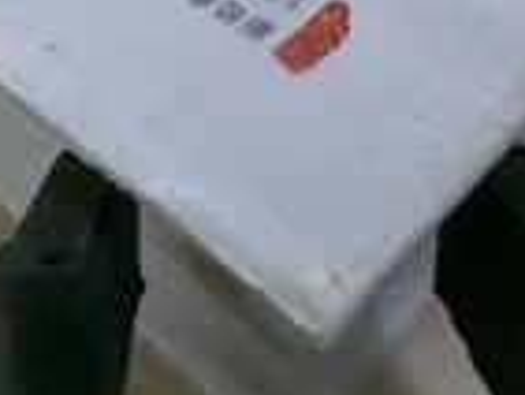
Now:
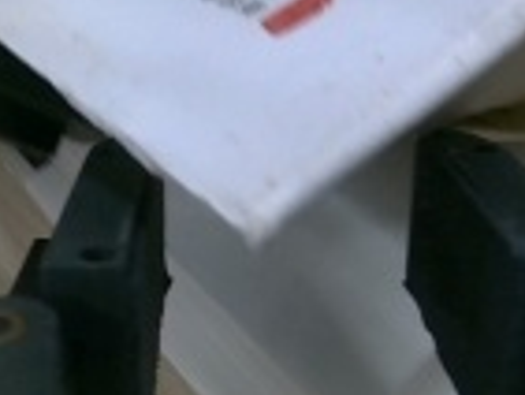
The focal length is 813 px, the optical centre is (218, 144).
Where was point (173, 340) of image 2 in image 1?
hidden
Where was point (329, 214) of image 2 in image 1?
hidden
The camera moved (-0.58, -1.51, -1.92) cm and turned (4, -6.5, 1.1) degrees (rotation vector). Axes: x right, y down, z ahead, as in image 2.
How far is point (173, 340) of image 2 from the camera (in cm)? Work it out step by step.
Match in image 1: hidden, so can't triangulate
Estimated depth ≈ 16.2 cm
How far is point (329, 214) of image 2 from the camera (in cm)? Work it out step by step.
Match in image 1: hidden, so can't triangulate
Estimated depth ≈ 17.1 cm
